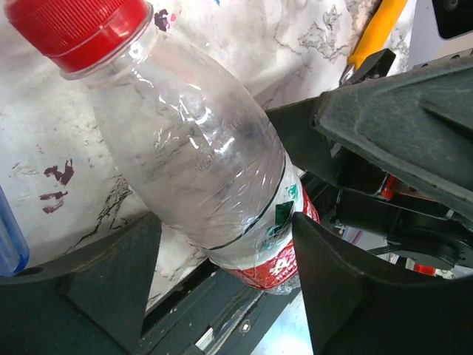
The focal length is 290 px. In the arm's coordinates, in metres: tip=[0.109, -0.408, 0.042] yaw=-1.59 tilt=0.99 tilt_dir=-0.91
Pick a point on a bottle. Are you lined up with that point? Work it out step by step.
Bottle: pixel (189, 138)
Spot straight below the gripper: (225, 217)
Gap right in the picture ≈ -0.034 m
Gap up in the picture ≈ 0.047 m
Picture right, in the arm's axes = (cos(yaw), sin(yaw)) = (cos(-1.59), sin(-1.59)) = (-0.019, -1.000)
Picture up, in the arm's axes = (-sin(yaw), cos(yaw)) = (1.000, -0.019)
Move = gap right · picture right + gap up · picture up = -0.034 · (-0.019, -1.000) + 0.047 · (1.000, -0.019) = (0.048, 0.033) m
Goal = tip + move = (0.109, -0.408) + (0.048, 0.033) = (0.157, -0.375) m
Length of the move = √(0.048² + 0.033²) = 0.058 m
Lined up (within 0.02 m)? 0.058 ≥ 0.02, so no
